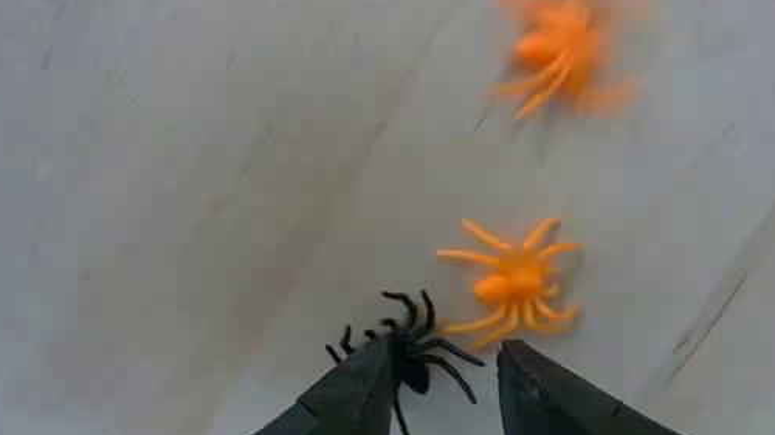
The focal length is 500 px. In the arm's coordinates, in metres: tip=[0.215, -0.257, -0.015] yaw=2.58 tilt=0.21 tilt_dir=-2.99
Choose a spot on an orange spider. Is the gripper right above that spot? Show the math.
Orange spider: pixel (512, 290)
Going straight down, the gripper lands at: (449, 365)
Error right in the picture ≈ 0.012 m
Error up in the picture ≈ 0.017 m
Picture right, in the arm's axes = (cos(yaw), sin(yaw)) = (cos(2.58), sin(2.58)) = (-0.846, 0.533)
Picture up, in the arm's axes = (-sin(yaw), cos(yaw)) = (-0.533, -0.846)
Move = error right * picture right + error up * picture up = 0.012 * (-0.846, 0.533) + 0.017 * (-0.533, -0.846) = (-0.019, -0.008) m
New position = tip + move = (0.215, -0.257) + (-0.019, -0.008) = (0.196, -0.265) m
Length of the move = sqrt((-0.019)^2 + (-0.008)^2) = 0.021 m
Lined up (within 0.02 m)? 0.021 >= 0.02, so no
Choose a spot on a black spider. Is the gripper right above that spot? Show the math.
Black spider: pixel (411, 356)
Going straight down, the gripper lands at: (449, 365)
Error right in the picture ≈ -0.009 m
Error up in the picture ≈ 0.003 m
Picture right, in the arm's axes = (cos(yaw), sin(yaw)) = (cos(2.58), sin(2.58)) = (-0.846, 0.533)
Picture up, in the arm's axes = (-sin(yaw), cos(yaw)) = (-0.533, -0.846)
Move = error right * picture right + error up * picture up = -0.009 * (-0.846, 0.533) + 0.003 * (-0.533, -0.846) = (0.006, -0.007) m
New position = tip + move = (0.215, -0.257) + (0.006, -0.007) = (0.221, -0.264) m
Length of the move = sqrt(0.006^2 + (-0.007)^2) = 0.009 m
Lined up (within 0.02 m)? 0.009 < 0.02, so yes
